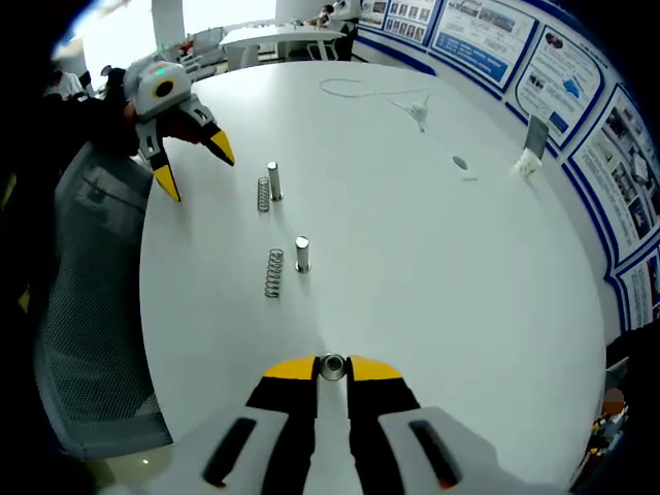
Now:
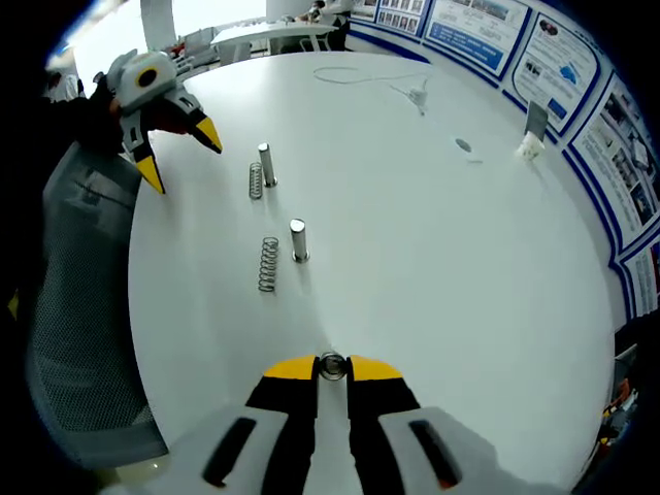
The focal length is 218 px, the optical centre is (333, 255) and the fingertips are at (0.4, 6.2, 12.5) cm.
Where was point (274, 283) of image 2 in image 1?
[279, 290]
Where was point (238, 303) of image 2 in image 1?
[245, 307]
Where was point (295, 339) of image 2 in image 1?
[296, 342]
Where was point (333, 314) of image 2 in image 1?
[331, 319]
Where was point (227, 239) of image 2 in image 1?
[236, 248]
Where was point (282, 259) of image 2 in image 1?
[286, 268]
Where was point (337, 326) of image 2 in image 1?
[337, 330]
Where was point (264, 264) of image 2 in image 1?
[270, 273]
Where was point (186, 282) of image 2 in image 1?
[196, 285]
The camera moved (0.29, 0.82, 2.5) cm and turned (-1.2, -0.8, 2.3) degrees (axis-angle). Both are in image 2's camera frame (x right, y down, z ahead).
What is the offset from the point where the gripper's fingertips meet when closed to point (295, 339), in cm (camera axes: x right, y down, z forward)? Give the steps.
Match in image 1: (296, 342)
Lens distortion: small
Without the rotation = (296, 342) rotated by (1.2, 0.8, -2.3) degrees = (303, 338)
Shift in x = 303 - 295 = 8 px, too small to triangulate
Depth: about 18.1 cm
Right of the camera: about -3.4 cm
Down from the camera: about 7.5 cm
From the fingertips = (right, down, depth) - fingertips = (-3.4, 7.5, 18.1) - (0.4, 6.2, 12.5) = (-3.8, 1.3, 5.6) cm
Between the fingers? no
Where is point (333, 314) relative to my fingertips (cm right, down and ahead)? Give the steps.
Match in image 1: (331, 319)
Lens distortion: small
Without the rotation = (331, 319) rotated by (1.2, 0.8, -2.3) degrees = (337, 314)
Shift in x = 337 - 333 = 4 px, too small to triangulate
Depth: about 19.4 cm
Right of the camera = (x - centre x) * depth / focal length = (333 - 333) * 19.4 / 218 = 0.0 cm
Down from the camera = (y - centre y) * depth / focal length = (314 - 255) * 19.4 / 218 = 5.3 cm
From the fingertips = (right, down, depth) - fingertips = (0.0, 5.3, 19.4) - (0.4, 6.2, 12.5) = (-0.4, -0.9, 6.9) cm
Between the fingers? no
